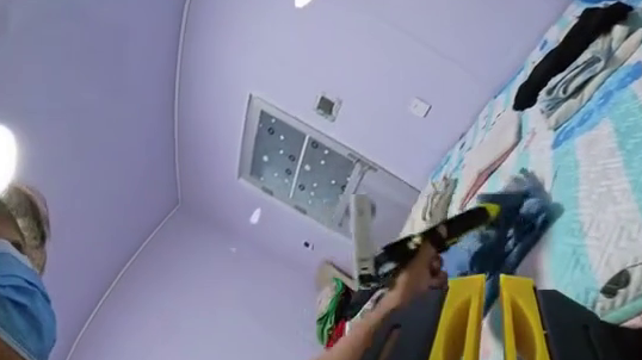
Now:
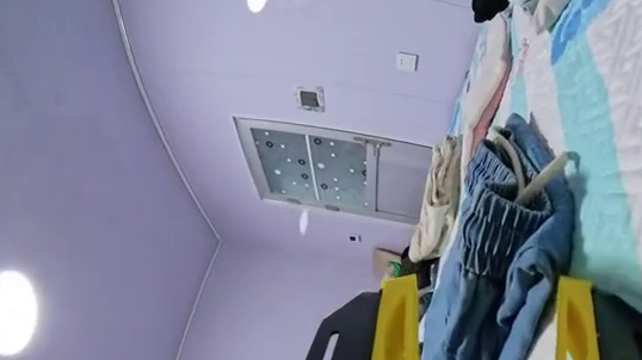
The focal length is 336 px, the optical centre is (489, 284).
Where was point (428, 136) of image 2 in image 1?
[409, 174]
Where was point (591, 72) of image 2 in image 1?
[573, 164]
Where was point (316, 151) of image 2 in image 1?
[309, 154]
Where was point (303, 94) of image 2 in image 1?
[323, 100]
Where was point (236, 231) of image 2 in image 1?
[199, 200]
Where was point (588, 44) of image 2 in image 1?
[575, 148]
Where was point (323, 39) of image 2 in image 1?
[360, 62]
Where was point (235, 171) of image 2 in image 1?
[227, 142]
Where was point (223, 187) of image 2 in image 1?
[207, 153]
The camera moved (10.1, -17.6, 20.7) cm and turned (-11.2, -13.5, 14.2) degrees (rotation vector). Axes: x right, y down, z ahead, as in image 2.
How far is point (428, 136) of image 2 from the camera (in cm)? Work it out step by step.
Match in image 1: (409, 174)
Lens distortion: too large to triangulate
Estimated depth ≈ 167.7 cm
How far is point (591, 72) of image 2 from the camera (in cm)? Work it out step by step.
Match in image 1: (573, 164)
Lens distortion: too large to triangulate
Estimated depth ≈ 18.5 cm
